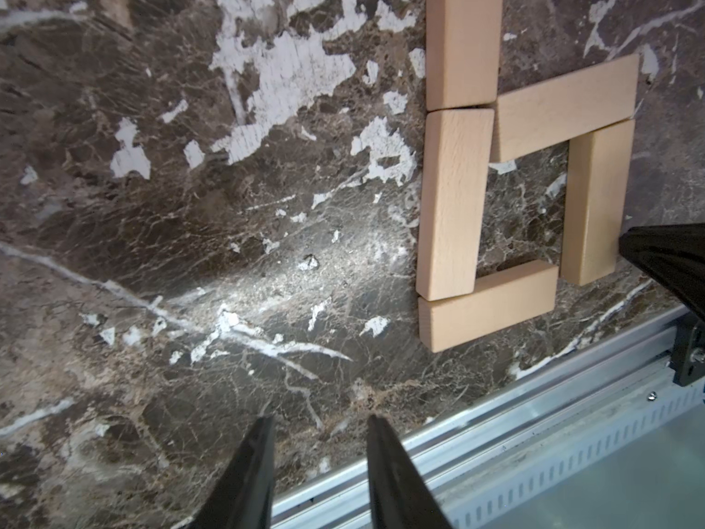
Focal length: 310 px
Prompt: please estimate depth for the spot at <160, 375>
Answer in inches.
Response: 5.7

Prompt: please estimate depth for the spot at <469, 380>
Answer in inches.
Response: 9.0

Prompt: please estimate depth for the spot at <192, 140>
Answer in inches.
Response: 4.8

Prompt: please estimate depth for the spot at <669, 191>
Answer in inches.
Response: 9.4

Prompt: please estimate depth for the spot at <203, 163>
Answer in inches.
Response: 4.9

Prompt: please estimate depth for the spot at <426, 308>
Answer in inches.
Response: 7.2

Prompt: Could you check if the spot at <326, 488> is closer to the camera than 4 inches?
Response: No

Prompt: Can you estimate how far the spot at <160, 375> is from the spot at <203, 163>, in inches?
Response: 3.9

